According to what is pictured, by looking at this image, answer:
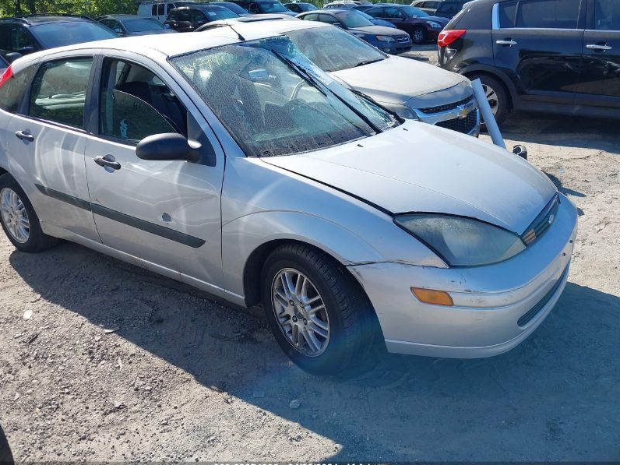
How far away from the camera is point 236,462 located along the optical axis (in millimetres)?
2858

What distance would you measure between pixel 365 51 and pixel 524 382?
18.1 feet

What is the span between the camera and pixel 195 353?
12.1 feet

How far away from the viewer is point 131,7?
26697 mm

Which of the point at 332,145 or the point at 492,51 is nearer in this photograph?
the point at 332,145

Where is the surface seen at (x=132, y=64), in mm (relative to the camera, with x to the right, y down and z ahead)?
(-1113, -1052, 3928)

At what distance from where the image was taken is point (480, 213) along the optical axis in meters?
3.12

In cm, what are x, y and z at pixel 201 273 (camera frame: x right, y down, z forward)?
(-64, 24, 371)

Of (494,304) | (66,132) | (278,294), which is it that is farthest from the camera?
(66,132)

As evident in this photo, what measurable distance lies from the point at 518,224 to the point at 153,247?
84.3 inches

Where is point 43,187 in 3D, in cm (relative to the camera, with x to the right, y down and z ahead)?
(-191, -32, 449)

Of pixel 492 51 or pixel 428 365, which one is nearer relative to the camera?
pixel 428 365

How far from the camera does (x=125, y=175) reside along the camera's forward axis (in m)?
3.84

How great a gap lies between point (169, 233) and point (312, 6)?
27.9m

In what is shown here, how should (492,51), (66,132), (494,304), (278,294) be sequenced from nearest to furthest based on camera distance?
(494,304), (278,294), (66,132), (492,51)

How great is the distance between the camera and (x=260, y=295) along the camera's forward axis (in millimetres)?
3595

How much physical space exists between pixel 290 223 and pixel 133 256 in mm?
1437

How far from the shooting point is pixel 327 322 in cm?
321

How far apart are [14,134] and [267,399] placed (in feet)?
9.43

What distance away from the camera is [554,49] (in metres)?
7.74

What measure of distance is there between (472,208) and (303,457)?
143 centimetres

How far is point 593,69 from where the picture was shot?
7544 millimetres

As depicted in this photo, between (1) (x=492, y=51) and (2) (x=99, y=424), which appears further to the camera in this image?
(1) (x=492, y=51)
